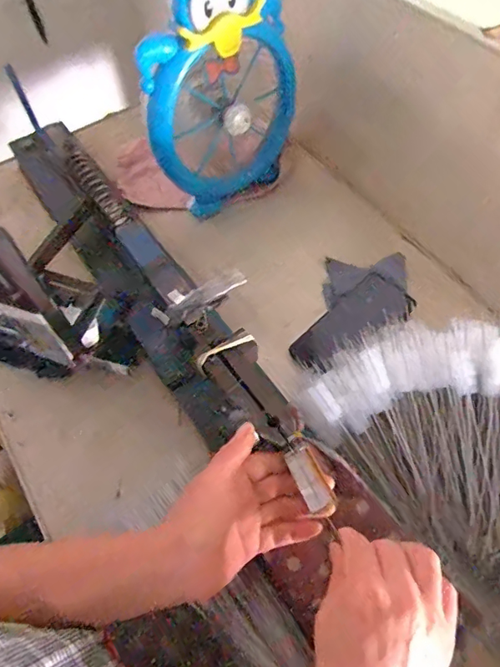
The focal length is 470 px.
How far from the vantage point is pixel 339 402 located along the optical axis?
18.94 inches

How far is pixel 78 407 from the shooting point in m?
0.577

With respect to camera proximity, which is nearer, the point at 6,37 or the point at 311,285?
the point at 311,285

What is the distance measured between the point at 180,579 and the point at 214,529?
0.126 feet

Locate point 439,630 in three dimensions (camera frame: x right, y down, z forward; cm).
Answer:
(11.0, 17.3, 26.6)

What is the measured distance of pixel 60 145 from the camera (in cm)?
82.9

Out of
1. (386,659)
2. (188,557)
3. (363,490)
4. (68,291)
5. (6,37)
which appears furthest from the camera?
(6,37)

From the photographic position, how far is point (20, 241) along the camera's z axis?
2.699 feet

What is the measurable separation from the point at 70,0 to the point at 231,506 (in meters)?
1.294

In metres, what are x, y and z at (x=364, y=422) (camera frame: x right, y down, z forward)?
(0.117, 0.091, 0.476)

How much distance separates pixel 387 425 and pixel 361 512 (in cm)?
9.1

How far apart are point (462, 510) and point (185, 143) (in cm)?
57.3

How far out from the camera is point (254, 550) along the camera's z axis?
35.9 centimetres

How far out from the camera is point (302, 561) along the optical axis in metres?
0.426

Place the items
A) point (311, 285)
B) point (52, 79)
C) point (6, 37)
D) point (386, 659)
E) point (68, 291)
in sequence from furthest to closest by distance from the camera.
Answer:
point (52, 79), point (6, 37), point (311, 285), point (68, 291), point (386, 659)

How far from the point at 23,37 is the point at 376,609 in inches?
55.64

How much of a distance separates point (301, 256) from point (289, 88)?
24.9cm

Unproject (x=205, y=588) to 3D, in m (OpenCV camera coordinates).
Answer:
(-0.031, 0.177, 0.318)

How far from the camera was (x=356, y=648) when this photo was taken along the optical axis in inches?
10.38

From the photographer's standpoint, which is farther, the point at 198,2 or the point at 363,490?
the point at 198,2

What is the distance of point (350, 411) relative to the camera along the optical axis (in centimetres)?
47.8

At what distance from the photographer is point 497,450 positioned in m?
0.438

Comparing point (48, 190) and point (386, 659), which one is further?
point (48, 190)
